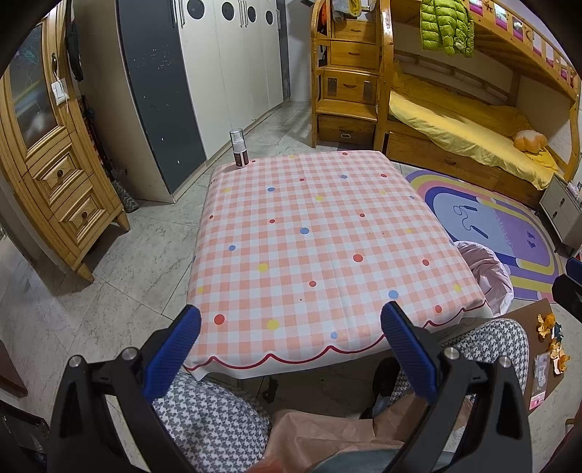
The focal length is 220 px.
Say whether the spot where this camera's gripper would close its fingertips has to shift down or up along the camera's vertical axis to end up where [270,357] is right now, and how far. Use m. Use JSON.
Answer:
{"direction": "down", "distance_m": 0.097}

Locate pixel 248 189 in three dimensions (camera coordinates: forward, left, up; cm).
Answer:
(45.5, 8.7, 11.8)

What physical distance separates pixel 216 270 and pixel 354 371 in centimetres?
52.2

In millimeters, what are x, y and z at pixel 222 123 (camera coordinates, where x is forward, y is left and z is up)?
(1358, 477, 858)

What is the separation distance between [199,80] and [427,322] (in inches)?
58.73

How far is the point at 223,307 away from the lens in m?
0.29

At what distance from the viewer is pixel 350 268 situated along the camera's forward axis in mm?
316

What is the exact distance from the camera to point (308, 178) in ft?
1.55

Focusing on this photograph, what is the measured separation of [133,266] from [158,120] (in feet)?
2.37

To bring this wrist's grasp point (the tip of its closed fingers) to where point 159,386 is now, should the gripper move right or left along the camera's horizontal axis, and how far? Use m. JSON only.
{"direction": "left", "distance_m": 0.049}

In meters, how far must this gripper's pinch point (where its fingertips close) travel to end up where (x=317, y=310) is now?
0.16

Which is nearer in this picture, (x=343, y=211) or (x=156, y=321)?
(x=343, y=211)

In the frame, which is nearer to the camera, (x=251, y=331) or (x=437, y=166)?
(x=251, y=331)

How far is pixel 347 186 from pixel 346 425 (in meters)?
0.47

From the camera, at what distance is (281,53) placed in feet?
5.88

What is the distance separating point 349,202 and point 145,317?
0.83 meters

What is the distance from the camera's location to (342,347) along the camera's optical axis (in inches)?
9.68

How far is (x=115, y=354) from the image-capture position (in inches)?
23.63

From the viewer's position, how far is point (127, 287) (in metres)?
0.80

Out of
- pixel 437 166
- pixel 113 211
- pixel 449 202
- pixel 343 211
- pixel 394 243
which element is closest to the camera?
pixel 394 243

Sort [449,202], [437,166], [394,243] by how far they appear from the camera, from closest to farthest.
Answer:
[394,243], [449,202], [437,166]

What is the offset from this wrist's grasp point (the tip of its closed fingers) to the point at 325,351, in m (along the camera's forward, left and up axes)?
(0.114, -0.042, -0.091)

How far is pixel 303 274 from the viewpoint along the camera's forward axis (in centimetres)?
31.4

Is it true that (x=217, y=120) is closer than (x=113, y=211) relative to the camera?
No

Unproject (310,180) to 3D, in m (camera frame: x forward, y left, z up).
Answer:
(0.464, -0.043, 0.140)

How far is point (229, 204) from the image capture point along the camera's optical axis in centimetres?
42.9

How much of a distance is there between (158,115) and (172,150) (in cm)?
22.6
